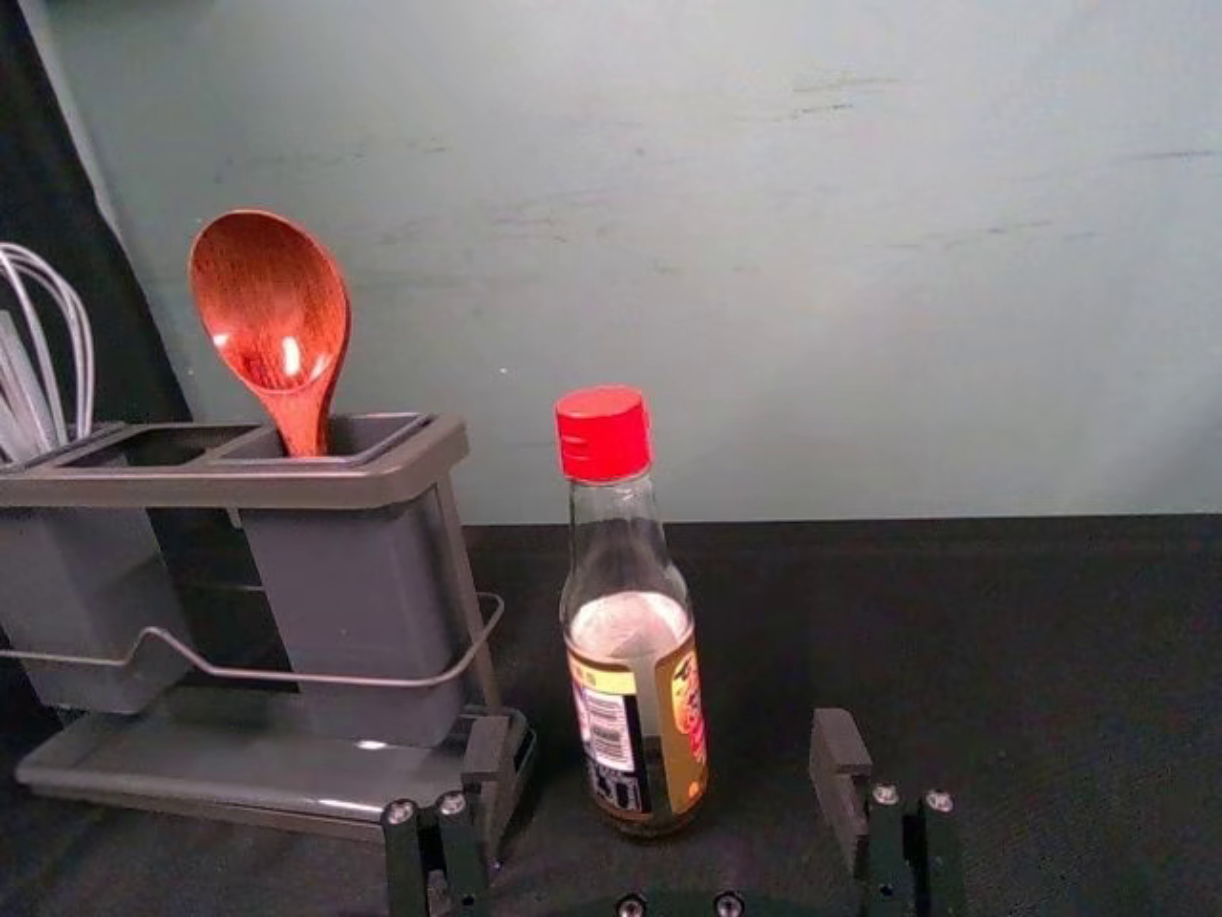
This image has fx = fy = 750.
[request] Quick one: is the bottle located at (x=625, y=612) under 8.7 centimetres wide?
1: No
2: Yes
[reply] 2
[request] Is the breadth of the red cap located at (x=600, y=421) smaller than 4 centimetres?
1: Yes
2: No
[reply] 1
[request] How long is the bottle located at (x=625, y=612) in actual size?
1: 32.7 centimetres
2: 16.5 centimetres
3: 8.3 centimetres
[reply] 2
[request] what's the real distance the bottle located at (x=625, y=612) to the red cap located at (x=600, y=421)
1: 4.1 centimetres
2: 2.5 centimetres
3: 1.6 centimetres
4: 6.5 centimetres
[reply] 4
